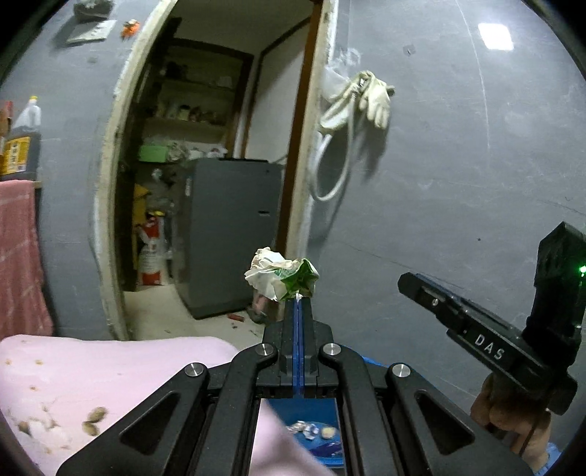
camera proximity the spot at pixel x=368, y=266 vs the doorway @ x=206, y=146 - the spot at pixel x=368, y=266
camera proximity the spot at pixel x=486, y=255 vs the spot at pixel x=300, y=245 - the spot at pixel x=486, y=255
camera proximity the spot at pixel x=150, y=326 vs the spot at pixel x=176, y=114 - the spot at pixel x=150, y=326
